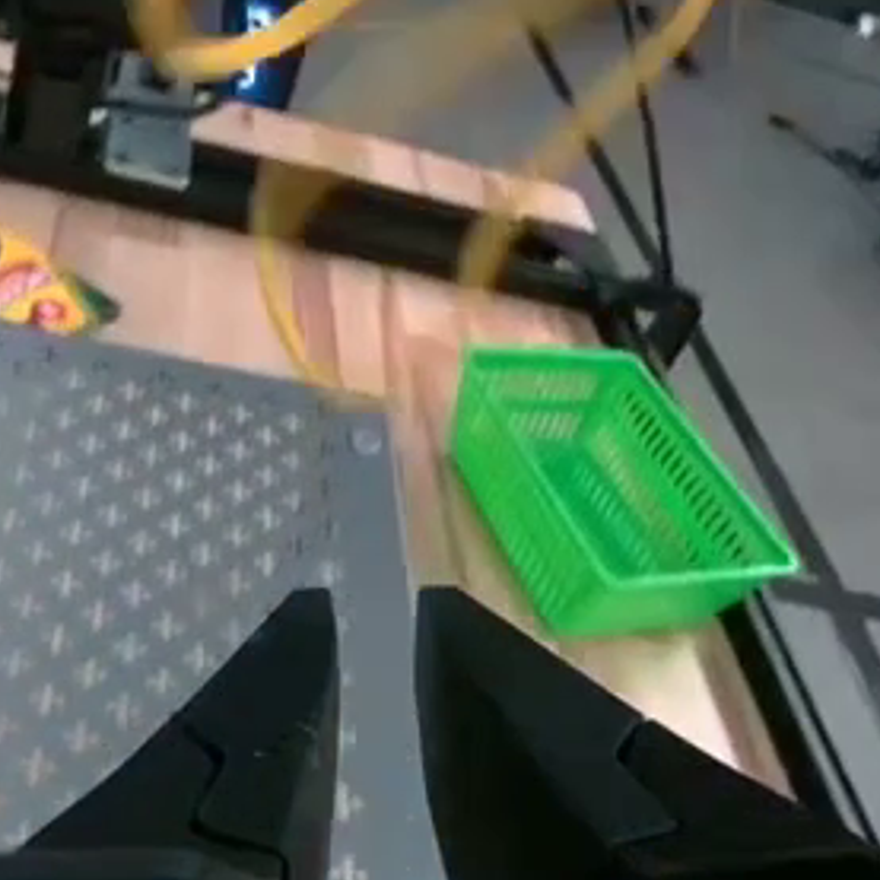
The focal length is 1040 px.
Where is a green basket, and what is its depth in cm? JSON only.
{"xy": [640, 541], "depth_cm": 52.6}
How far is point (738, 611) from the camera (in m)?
0.493
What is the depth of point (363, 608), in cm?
25.8
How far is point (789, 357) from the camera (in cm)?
263.0
